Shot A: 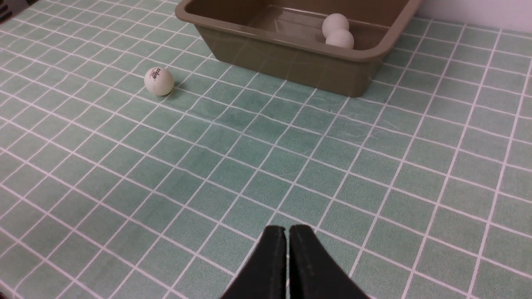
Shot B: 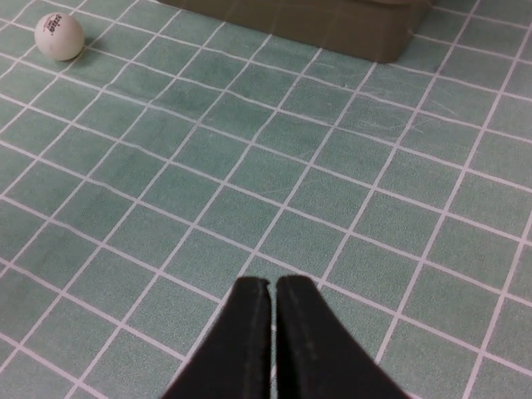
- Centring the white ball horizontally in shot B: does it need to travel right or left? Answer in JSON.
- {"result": "right"}
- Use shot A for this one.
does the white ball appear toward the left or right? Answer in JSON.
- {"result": "left"}
